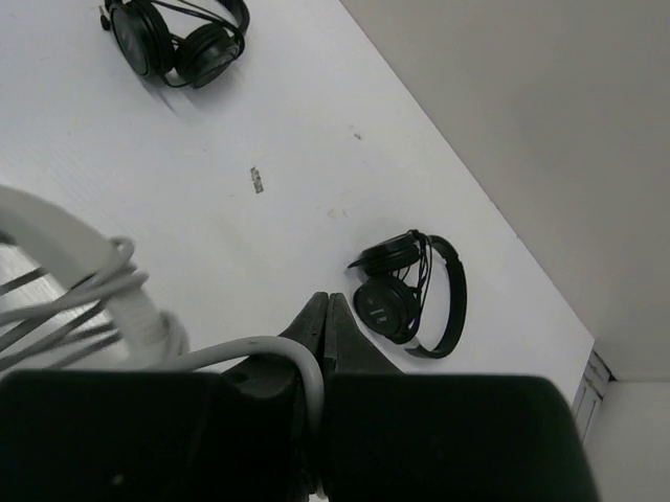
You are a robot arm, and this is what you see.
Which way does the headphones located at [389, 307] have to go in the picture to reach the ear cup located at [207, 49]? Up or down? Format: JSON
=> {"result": "up"}
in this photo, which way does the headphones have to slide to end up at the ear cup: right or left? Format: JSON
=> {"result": "left"}
